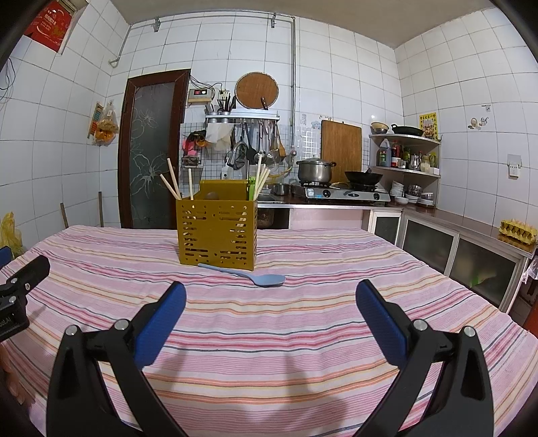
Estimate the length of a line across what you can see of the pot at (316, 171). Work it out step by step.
Real size ≈ 23.9 cm
Endpoints: (297, 170), (331, 172)
Size in pixels = √((331 − 297)² + (172 − 170)²) = 34 px
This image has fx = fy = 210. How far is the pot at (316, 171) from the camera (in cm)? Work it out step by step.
Depth = focal length × real size ÷ size in pixels = 210 × 23.9 ÷ 34 = 147.6 cm
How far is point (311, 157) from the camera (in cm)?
172.4
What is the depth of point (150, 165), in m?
1.546
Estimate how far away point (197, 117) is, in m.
1.501
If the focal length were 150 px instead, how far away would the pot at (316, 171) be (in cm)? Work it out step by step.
Depth = focal length × real size ÷ size in pixels = 150 × 23.9 ÷ 34 = 105.4 cm
